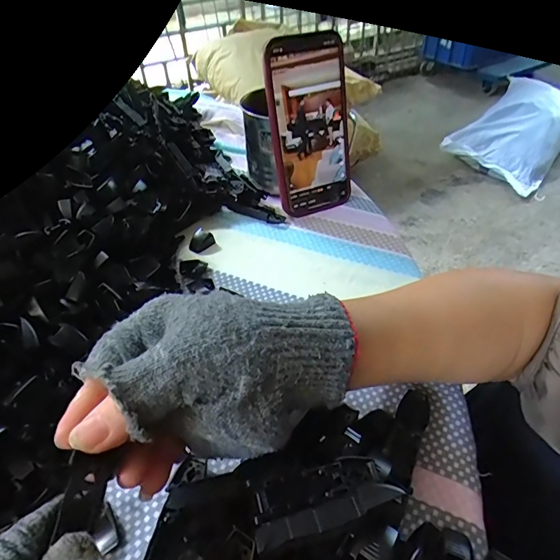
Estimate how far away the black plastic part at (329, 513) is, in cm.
18.9
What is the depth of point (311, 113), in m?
0.397
